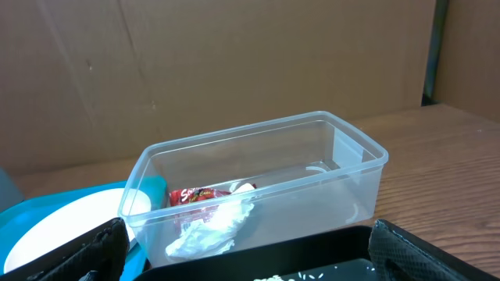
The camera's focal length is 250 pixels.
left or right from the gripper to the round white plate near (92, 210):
Left
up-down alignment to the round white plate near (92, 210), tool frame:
212 mm down
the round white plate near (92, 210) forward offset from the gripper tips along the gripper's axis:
260 mm
